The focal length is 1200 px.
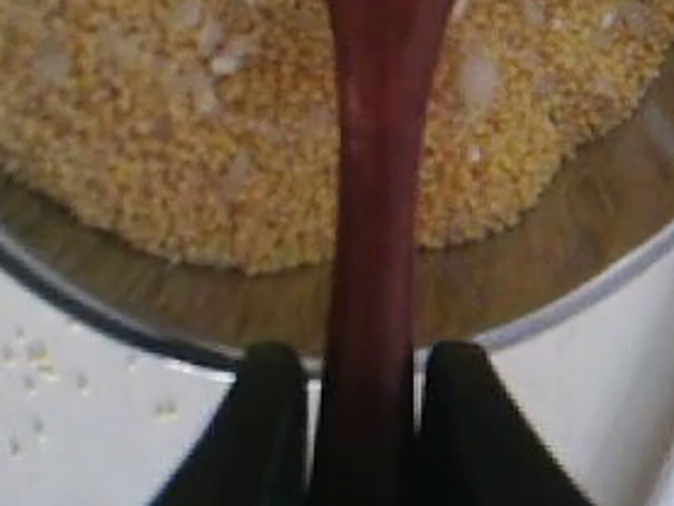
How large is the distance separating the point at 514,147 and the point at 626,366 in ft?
0.39

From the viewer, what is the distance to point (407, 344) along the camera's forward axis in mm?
105

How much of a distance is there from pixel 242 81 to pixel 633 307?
142 mm

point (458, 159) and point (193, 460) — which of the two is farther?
point (458, 159)

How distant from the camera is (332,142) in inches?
5.92

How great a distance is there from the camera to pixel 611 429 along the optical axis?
272 mm

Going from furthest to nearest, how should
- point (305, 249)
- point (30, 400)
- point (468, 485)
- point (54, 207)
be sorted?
1. point (30, 400)
2. point (305, 249)
3. point (54, 207)
4. point (468, 485)

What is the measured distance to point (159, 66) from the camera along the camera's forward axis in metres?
0.14

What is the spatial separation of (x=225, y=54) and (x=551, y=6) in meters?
0.05

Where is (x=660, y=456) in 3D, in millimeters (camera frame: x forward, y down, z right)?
(285, 47, 75)

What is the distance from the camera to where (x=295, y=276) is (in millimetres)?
151

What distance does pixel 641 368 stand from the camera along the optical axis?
26.9 centimetres

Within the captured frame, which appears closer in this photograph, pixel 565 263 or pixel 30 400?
pixel 565 263

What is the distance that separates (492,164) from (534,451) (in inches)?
2.63

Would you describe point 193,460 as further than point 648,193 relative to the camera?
No

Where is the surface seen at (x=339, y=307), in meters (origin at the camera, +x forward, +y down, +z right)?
(0.105, 0.005, 0.000)

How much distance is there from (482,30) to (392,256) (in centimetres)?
6.0

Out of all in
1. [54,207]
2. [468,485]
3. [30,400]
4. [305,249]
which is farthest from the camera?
[30,400]

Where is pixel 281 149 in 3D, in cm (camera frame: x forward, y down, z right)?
(14.7, -1.3, -0.7)

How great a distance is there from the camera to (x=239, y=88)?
144 mm

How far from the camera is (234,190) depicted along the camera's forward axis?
5.68 inches

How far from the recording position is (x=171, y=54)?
0.452 feet
